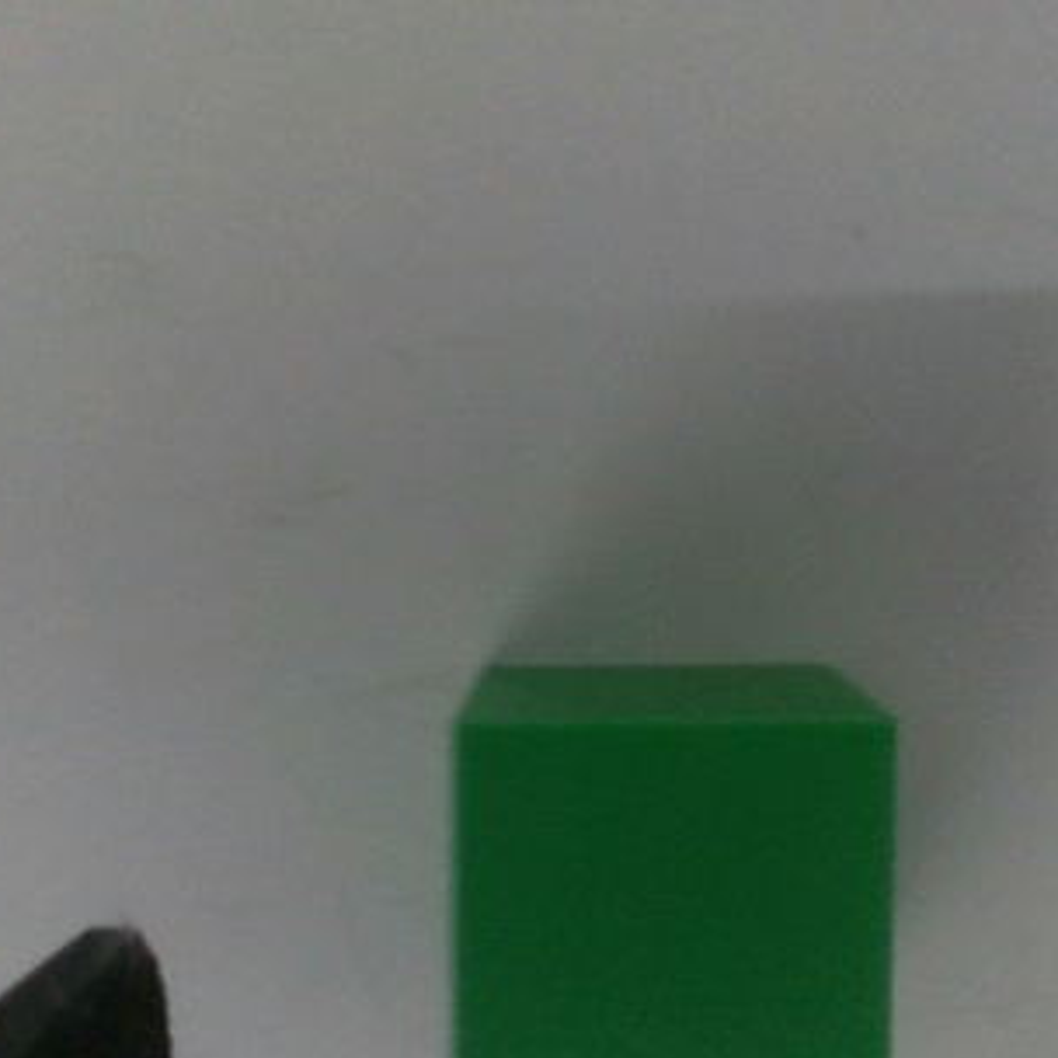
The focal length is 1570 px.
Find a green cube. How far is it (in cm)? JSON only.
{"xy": [676, 788], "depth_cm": 17.3}
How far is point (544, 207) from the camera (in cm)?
21.6
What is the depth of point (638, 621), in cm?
21.9
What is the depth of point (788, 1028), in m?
0.175
